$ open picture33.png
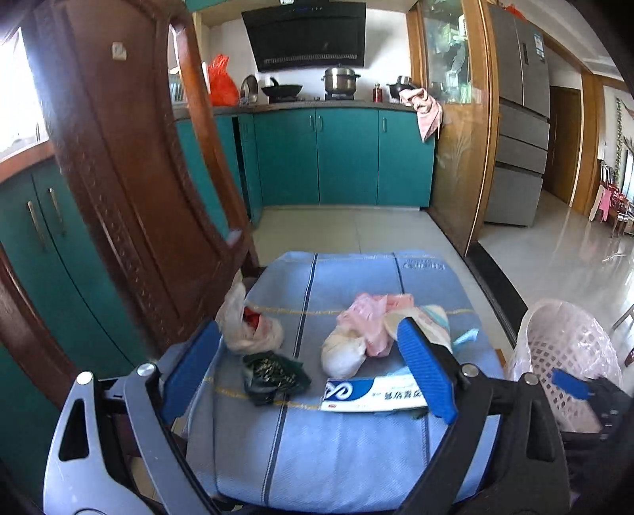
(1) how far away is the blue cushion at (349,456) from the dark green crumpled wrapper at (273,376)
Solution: approx. 4.8 inches
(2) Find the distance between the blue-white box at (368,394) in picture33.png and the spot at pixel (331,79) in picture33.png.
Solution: approx. 72.4 inches
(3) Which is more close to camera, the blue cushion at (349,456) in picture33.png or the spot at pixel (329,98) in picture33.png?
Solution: the blue cushion at (349,456) in picture33.png
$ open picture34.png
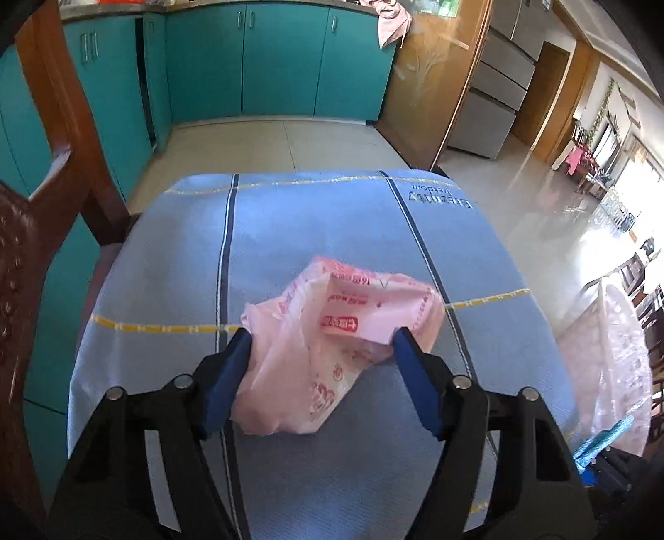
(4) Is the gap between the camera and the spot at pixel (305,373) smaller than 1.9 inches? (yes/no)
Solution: no
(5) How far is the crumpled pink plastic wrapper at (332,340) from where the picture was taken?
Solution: approx. 4.6 inches
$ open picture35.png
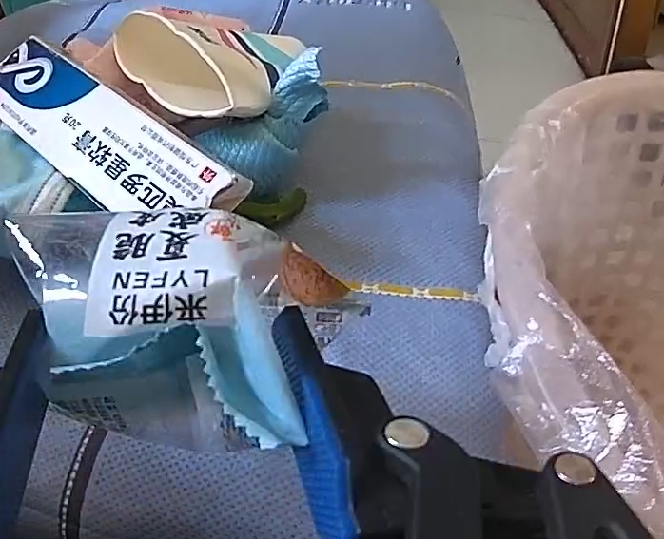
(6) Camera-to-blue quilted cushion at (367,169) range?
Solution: approx. 11.5 inches
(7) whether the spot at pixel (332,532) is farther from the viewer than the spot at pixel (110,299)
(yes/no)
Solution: no
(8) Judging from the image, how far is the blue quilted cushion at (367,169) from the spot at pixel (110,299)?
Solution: approx. 8.1 inches
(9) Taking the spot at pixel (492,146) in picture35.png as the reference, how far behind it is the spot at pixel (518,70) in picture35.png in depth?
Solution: approx. 7.6 inches
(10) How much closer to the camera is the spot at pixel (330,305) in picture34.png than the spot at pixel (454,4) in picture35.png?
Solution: 53.2 inches
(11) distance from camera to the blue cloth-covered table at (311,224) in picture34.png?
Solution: approx. 7.9 inches
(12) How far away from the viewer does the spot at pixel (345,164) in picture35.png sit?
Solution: approx. 11.6 inches
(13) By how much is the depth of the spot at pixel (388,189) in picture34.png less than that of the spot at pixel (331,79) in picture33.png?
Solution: 46.2 inches
